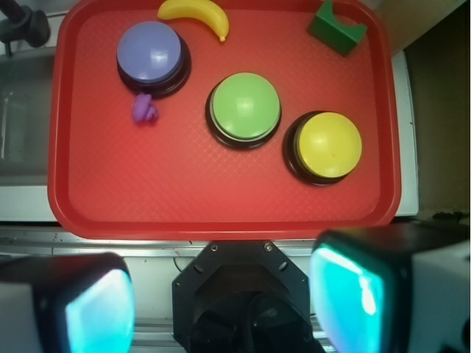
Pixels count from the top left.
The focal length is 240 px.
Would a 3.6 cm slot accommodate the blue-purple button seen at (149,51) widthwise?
nope
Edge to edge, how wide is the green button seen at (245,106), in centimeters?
Maybe 7.2 cm.
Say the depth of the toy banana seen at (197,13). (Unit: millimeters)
Somewhere near 278 mm.
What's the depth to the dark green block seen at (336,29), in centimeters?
27.1 cm from the camera.
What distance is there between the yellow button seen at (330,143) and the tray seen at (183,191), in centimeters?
About 16.9 cm.
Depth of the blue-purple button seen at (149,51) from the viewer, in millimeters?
It's roughly 254 mm from the lens.
